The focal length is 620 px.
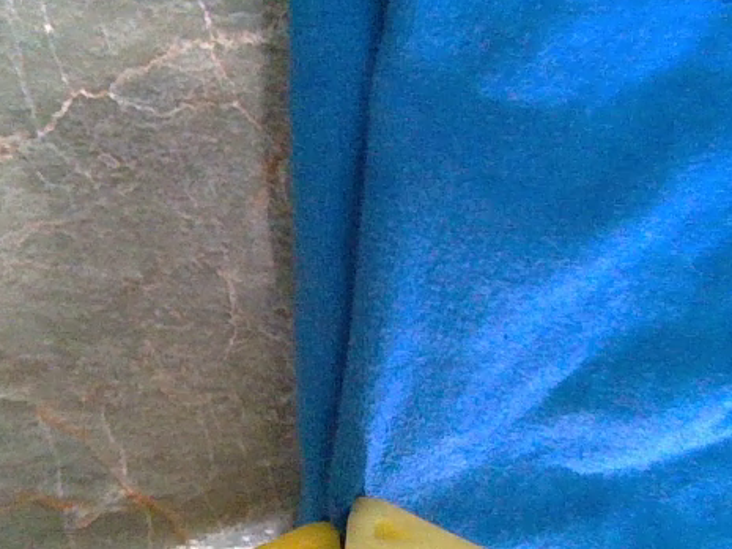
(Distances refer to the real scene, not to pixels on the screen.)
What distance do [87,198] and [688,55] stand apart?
102mm

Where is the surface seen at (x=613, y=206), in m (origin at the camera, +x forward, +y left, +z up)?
(0.107, -0.042, 0.011)

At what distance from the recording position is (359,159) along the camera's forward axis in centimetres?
9.5

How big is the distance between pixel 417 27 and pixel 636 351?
68 mm

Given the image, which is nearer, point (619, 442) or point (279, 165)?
point (279, 165)

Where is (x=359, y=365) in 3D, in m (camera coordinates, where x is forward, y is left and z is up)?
(0.097, 0.001, -0.014)

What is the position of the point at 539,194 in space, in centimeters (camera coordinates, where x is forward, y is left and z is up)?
(10.3, -2.8, 1.3)

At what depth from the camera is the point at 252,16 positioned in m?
0.088

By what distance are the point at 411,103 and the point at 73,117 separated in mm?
48

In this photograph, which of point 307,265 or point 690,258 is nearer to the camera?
point 307,265

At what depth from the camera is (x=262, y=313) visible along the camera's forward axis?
95 millimetres

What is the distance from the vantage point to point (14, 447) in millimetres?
86

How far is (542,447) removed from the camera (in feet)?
0.360

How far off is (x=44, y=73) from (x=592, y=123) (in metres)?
0.084

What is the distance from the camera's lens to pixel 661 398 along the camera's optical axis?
114 millimetres

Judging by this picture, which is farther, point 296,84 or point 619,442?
point 619,442

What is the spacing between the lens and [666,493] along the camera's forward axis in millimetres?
121

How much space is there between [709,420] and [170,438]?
0.322 feet

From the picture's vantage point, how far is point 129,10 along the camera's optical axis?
0.082 m

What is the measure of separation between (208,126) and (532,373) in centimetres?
6.7

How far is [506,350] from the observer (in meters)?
0.105
